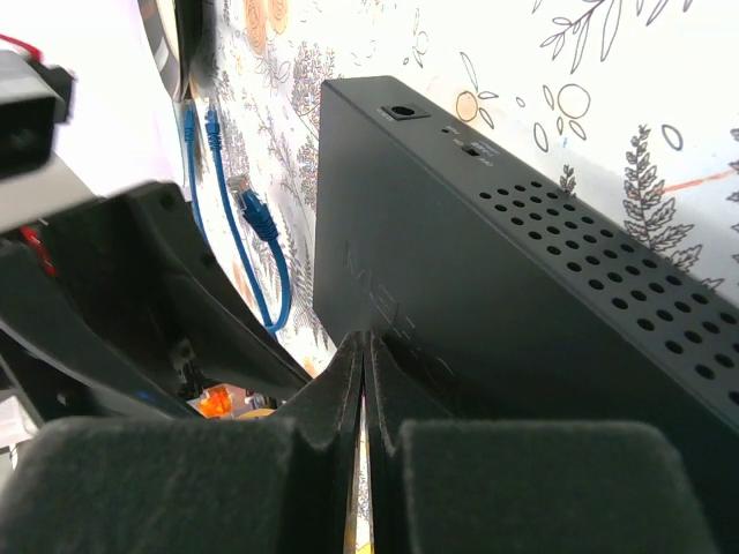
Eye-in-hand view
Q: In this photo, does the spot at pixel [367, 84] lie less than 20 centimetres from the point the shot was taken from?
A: Yes
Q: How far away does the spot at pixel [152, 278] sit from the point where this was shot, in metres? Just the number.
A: 0.209
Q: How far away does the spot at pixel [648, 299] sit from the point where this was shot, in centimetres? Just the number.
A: 7.5
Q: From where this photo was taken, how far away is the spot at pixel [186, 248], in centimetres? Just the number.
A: 20.3
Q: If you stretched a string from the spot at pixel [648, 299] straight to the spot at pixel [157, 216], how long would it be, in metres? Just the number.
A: 0.189
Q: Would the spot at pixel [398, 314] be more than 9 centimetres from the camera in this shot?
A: Yes
